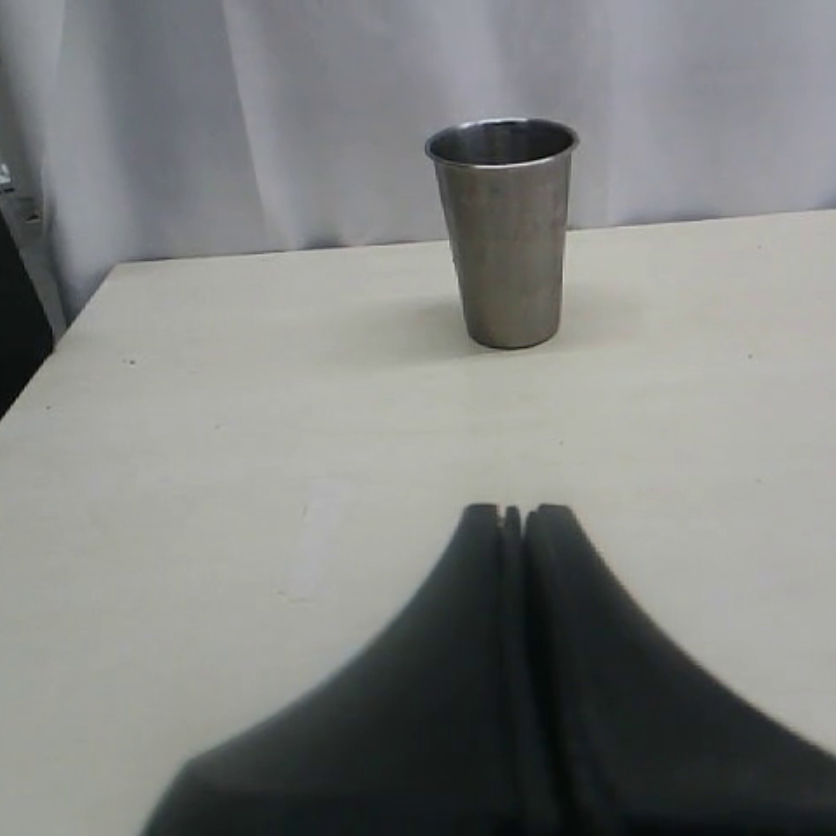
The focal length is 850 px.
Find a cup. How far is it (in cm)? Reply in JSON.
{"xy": [502, 229], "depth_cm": 47.7}
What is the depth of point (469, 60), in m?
0.60
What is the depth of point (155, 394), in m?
0.50
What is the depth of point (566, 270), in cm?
61.7
